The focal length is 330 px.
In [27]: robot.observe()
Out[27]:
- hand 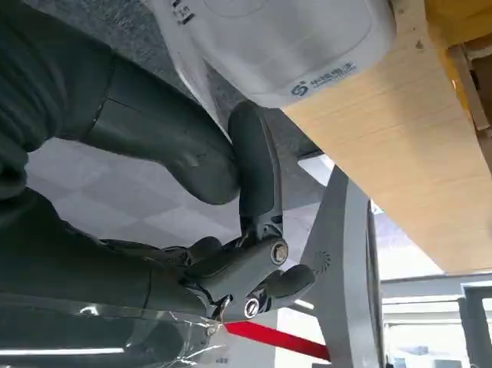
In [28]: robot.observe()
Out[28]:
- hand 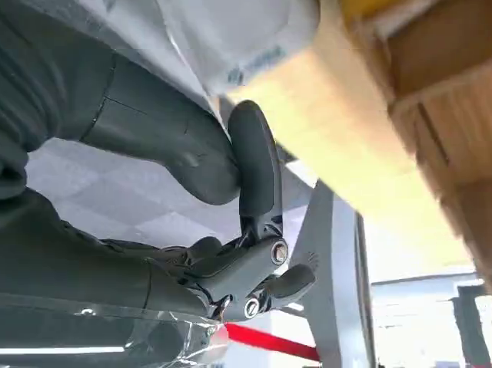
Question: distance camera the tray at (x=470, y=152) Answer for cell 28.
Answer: 0.17 metres

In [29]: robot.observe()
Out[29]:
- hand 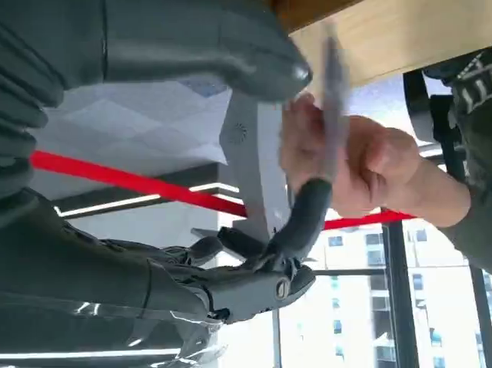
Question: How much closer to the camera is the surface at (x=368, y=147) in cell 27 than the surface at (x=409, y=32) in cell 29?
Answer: 0.18 metres

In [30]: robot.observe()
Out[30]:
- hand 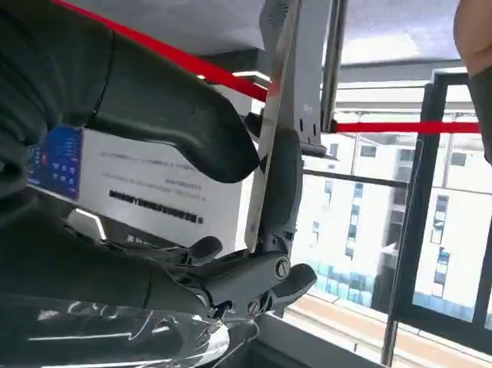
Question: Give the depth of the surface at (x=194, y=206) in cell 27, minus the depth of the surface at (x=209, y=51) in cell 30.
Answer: -1.24 metres

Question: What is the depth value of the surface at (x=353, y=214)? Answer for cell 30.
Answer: 3.73 metres

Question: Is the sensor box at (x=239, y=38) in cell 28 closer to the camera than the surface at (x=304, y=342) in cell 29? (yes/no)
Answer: yes

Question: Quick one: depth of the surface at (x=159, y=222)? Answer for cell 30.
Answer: 4.13 metres

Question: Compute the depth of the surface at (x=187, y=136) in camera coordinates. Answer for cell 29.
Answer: 2.75 metres

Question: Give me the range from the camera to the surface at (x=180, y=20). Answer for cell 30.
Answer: 2.80 metres

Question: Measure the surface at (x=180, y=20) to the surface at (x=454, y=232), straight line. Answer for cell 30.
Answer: 3.14 metres

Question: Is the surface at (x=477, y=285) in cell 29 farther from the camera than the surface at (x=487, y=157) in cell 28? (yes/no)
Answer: yes

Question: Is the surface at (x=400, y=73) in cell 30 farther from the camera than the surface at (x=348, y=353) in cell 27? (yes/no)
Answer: yes

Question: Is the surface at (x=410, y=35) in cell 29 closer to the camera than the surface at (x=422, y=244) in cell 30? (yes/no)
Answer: yes

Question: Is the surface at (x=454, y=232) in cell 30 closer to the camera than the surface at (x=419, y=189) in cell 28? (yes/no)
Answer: no

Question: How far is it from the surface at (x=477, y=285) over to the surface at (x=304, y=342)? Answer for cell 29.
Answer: 1.84 metres

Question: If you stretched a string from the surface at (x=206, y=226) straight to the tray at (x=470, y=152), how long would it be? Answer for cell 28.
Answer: 2.29 metres

